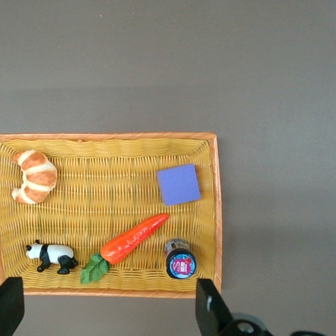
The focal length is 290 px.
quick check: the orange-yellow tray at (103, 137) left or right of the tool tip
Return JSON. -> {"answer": "left"}
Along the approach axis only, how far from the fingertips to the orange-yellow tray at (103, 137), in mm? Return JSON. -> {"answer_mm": 343}
